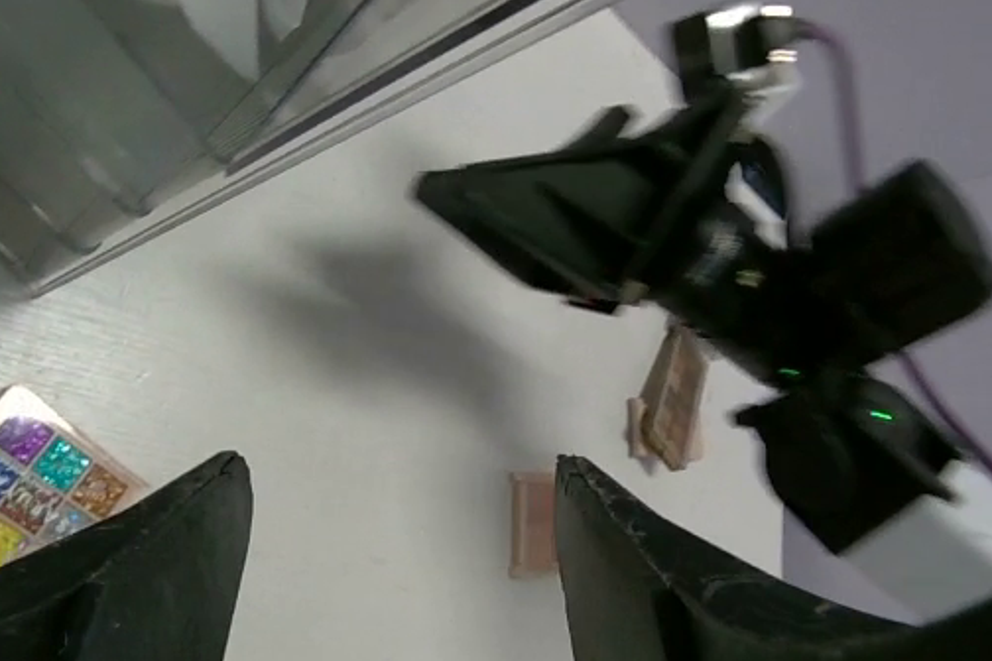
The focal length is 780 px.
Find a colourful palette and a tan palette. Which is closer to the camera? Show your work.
Colourful palette: pixel (10, 506), depth ~ 29.9 cm
Tan palette: pixel (532, 522), depth ~ 51.3 cm
Compare the depths: 29.9 < 51.3
Answer: colourful palette
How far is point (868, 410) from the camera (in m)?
0.348
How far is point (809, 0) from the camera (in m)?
0.622
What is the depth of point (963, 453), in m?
0.359
